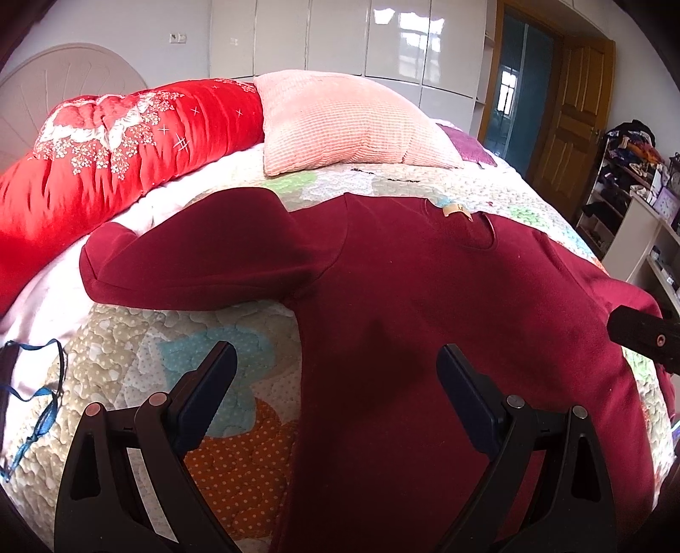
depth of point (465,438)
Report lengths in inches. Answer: 4.8 in
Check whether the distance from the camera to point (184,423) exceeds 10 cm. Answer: No
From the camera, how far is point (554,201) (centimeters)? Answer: 187.4 cm
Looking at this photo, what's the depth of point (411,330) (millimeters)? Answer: 184 mm
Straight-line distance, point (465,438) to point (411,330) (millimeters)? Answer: 88 mm
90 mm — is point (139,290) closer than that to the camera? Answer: No
